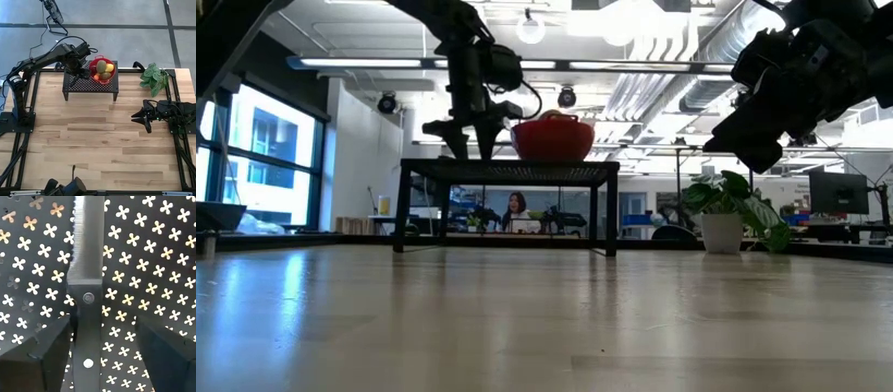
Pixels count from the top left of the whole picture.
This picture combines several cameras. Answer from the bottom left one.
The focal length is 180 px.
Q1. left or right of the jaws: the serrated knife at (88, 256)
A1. The side of the gripper that the serrated knife at (88, 256) is on is the left.

